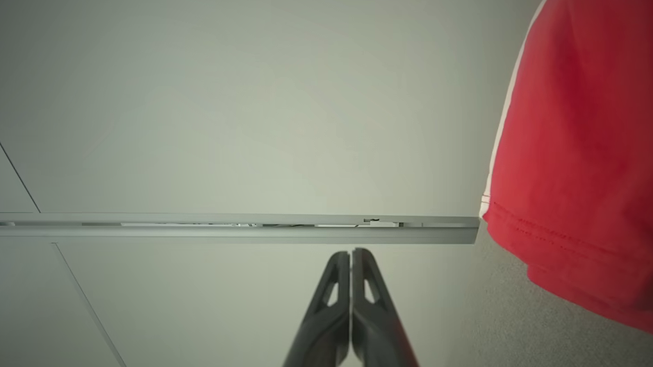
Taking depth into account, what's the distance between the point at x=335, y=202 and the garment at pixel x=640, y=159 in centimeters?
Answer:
Approx. 65.4 centimeters.
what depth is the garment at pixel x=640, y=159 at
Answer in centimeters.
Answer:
Approx. 10.9 centimeters.
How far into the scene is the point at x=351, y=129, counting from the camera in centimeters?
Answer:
Approx. 67.9 centimeters.
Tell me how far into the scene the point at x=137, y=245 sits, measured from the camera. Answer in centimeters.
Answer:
Approx. 84.7 centimeters.
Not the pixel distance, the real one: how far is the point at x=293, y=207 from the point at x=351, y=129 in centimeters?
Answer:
Approx. 21.6 centimeters.
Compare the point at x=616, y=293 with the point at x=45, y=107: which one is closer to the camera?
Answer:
The point at x=616, y=293.
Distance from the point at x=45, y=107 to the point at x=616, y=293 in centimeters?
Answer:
Approx. 90.3 centimeters.
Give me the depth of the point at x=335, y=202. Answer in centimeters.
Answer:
Approx. 75.5 centimeters.
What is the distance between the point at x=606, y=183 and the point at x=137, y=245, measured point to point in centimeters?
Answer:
Approx. 93.0 centimeters.
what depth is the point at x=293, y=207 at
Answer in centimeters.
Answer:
Approx. 76.8 centimeters.
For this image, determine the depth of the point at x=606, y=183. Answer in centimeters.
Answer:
Approx. 12.2 centimeters.
